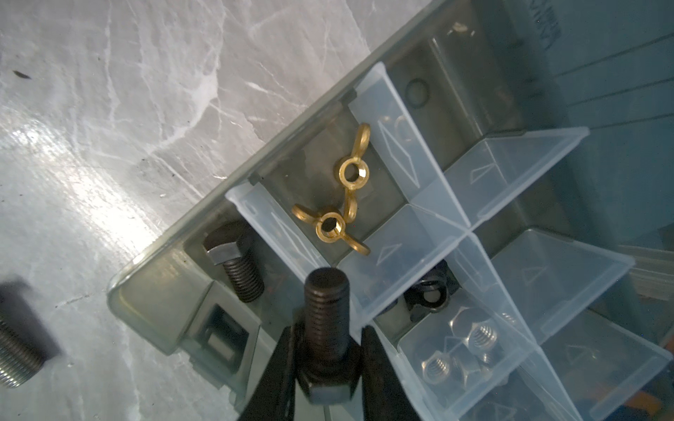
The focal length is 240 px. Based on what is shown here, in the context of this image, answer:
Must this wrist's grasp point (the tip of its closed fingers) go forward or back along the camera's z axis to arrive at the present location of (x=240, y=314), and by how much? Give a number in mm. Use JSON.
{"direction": "forward", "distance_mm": 48}

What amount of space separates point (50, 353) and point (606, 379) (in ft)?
1.091

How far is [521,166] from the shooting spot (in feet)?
0.349

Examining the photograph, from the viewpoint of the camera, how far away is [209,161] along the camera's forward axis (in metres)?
0.132

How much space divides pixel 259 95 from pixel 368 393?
132mm

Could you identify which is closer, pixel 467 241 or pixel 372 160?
pixel 467 241

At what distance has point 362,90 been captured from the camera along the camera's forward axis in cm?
9.9

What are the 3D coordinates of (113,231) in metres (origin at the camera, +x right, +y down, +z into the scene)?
(-0.121, 0.014, 0.132)

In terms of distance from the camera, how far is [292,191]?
14.0 centimetres

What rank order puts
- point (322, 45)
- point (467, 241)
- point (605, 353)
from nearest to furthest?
point (467, 241), point (322, 45), point (605, 353)

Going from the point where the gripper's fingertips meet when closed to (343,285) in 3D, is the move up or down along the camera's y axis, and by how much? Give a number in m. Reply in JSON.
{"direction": "up", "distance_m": 0.026}

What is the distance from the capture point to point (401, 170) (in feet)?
0.398

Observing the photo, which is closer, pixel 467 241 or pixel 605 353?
pixel 467 241

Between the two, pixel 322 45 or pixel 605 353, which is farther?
pixel 605 353

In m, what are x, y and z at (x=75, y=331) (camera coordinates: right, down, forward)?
(-0.150, 0.070, 0.139)

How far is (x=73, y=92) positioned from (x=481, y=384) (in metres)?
0.244

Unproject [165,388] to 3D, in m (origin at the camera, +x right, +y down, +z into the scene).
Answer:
(-0.108, 0.113, 0.155)

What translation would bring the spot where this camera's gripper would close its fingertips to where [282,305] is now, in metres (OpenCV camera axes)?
(-0.030, 0.010, 0.059)

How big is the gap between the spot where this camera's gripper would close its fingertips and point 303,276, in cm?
2.7

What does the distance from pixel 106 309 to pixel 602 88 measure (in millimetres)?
344

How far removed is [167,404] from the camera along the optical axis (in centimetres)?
15.8

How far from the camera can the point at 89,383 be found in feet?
0.481

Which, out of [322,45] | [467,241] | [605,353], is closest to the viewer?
[467,241]

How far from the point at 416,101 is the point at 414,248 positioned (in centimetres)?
8.3

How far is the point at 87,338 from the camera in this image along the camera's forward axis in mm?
141

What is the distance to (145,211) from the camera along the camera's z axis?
5.20 inches

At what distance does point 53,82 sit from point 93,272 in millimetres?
94
